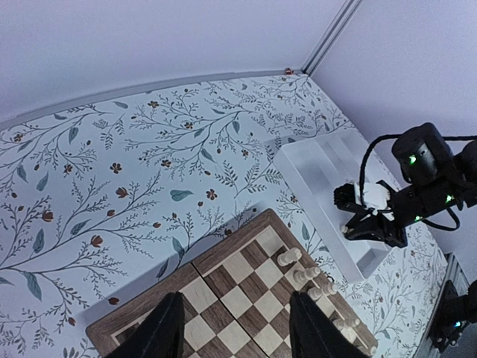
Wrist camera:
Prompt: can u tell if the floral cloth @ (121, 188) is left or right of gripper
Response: left

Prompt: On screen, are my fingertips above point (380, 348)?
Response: yes

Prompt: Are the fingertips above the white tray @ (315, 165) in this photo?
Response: no

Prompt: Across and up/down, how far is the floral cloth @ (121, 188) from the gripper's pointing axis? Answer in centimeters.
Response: left by 15.5 centimeters, down by 6.5 centimeters

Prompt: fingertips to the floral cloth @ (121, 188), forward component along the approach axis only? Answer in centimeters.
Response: 21.6 centimeters

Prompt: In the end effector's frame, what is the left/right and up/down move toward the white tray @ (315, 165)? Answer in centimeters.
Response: right by 15.3 centimeters, down by 10.3 centimeters

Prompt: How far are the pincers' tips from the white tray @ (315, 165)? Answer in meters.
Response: 0.423 meters

